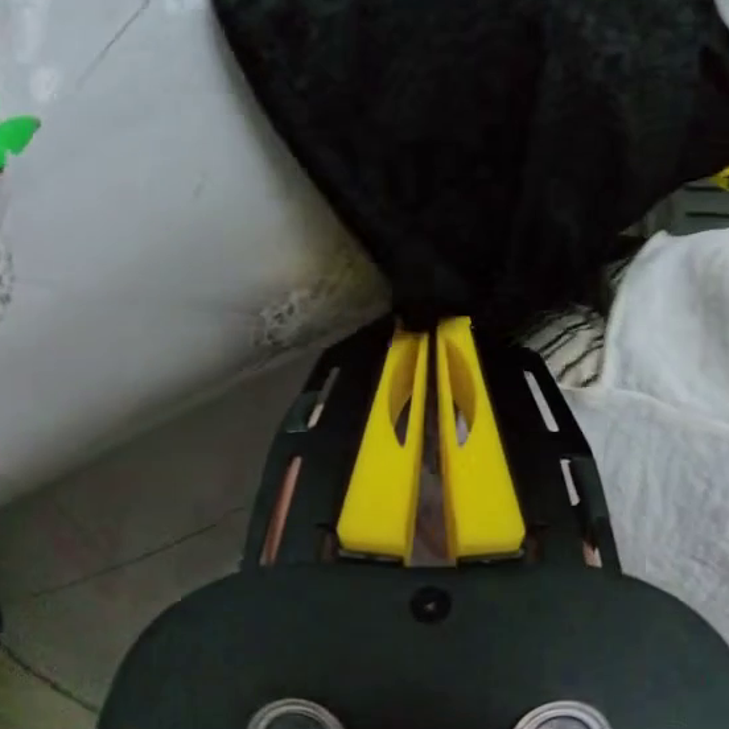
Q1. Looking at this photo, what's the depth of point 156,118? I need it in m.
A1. About 0.096 m from the camera.

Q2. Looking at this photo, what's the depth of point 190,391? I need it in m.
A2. About 0.146 m from the camera.

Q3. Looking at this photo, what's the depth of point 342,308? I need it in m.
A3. About 0.152 m from the camera.

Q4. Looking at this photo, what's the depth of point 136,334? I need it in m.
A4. About 0.120 m from the camera.

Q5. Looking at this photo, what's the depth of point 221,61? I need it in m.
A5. About 0.095 m from the camera.

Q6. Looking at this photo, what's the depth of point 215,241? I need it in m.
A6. About 0.118 m from the camera.

